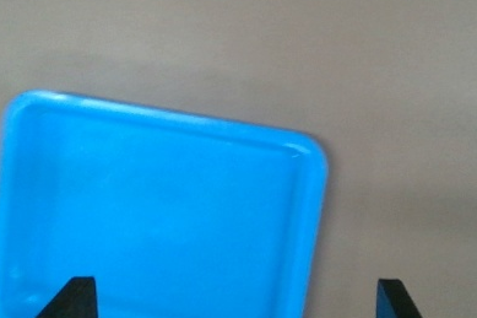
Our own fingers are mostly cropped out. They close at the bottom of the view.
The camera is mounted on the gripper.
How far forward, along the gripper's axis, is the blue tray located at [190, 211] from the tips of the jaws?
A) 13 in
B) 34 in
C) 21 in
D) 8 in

A) 13 in

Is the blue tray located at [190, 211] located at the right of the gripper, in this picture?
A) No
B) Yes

A) No

